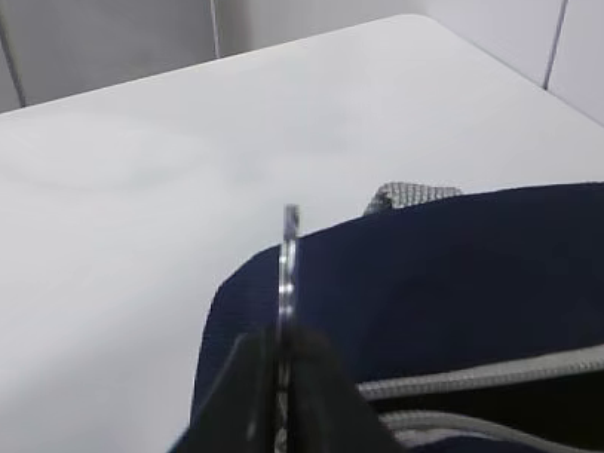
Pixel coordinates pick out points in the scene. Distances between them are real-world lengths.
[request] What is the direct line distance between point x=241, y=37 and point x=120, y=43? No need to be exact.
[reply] Approximately 24 centimetres.
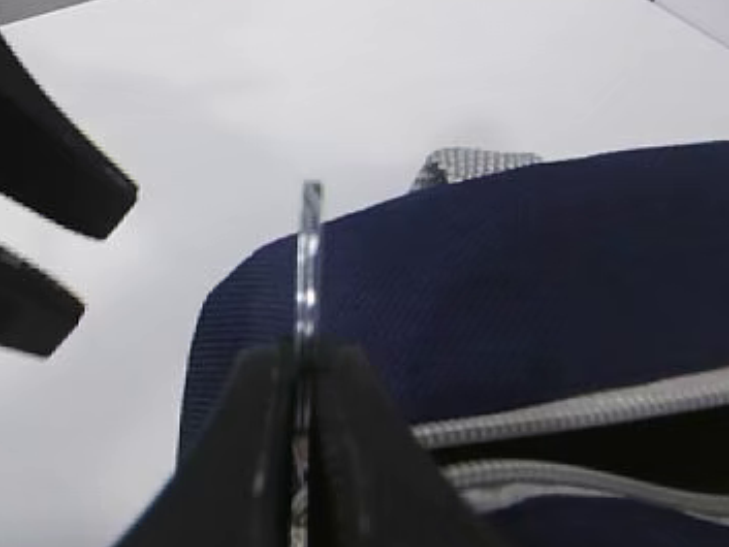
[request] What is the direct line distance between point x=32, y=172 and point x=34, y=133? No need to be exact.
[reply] Approximately 1 centimetre.
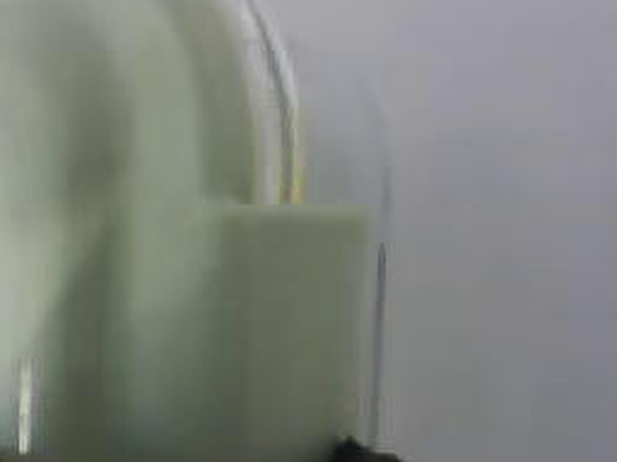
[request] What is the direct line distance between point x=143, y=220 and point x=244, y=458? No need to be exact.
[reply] Approximately 2 centimetres.
